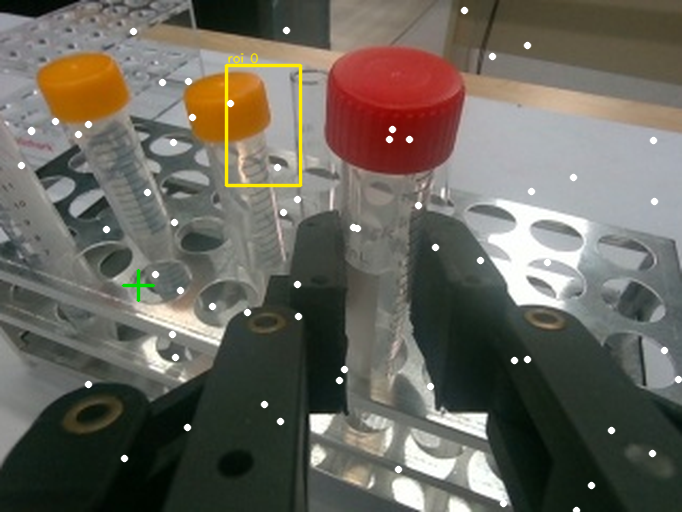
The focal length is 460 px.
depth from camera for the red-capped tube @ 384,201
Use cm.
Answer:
about 6.9 centimeters
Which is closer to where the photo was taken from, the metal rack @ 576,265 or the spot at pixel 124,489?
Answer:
the spot at pixel 124,489
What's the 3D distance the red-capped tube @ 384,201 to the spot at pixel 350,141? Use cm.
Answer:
about 1.2 centimeters
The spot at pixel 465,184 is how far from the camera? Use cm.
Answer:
about 31.4 centimeters
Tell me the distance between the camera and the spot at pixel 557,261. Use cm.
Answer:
about 15.4 centimeters
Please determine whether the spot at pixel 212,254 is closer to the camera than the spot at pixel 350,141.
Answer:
no
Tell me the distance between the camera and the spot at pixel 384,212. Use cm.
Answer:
about 7.1 centimeters
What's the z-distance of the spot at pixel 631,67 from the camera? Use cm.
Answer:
about 131.9 centimeters
